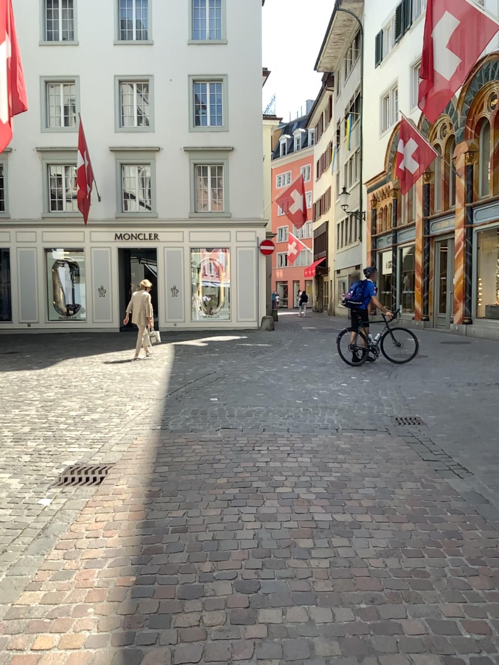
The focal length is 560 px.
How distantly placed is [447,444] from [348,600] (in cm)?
273

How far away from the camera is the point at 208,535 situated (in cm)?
317

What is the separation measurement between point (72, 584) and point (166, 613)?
545mm

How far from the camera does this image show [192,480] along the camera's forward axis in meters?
4.08

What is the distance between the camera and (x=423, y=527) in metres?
3.28

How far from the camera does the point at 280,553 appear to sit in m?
2.94

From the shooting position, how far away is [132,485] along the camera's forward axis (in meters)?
4.00

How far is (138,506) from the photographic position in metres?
3.62

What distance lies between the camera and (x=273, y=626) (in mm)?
2320

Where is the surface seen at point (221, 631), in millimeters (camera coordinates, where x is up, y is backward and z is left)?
(-1242, -2297, 122)

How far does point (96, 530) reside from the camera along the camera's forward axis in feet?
10.7

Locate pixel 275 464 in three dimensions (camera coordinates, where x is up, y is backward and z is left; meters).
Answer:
(-1.07, -4.41, -0.20)

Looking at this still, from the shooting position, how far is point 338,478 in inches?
161

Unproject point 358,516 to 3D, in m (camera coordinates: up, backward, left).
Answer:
(-1.14, -3.41, -0.66)
